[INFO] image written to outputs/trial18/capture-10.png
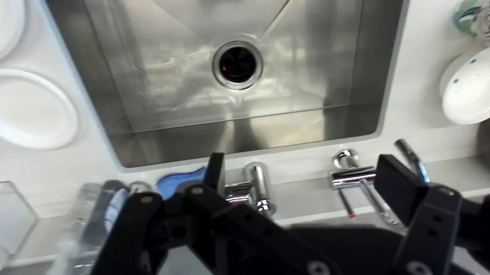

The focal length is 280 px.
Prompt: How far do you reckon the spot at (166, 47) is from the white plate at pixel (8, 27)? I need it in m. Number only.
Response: 0.275

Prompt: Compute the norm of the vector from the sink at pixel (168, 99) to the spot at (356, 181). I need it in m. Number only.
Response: 0.466

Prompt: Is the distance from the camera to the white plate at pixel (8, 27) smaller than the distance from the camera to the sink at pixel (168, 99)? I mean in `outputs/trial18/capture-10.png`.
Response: Yes

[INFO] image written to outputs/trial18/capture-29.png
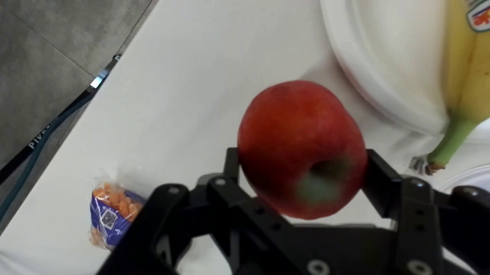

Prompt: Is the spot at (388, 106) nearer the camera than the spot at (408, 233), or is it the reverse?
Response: spot at (408, 233)

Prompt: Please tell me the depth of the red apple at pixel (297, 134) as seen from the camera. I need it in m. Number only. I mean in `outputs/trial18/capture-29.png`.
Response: 0.122

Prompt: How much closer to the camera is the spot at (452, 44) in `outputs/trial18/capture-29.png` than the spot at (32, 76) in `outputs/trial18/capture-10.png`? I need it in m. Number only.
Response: 0.280

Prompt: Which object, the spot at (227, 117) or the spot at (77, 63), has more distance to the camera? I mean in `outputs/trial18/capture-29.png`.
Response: spot at (77, 63)

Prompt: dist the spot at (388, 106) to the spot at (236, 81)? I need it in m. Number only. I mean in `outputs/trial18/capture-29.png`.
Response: 0.099

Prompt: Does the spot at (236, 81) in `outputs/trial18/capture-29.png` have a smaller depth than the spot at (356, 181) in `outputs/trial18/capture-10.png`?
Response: Yes

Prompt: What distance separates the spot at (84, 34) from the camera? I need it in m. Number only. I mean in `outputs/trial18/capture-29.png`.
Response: 1.144

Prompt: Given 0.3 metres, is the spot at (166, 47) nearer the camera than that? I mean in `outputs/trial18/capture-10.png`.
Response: No

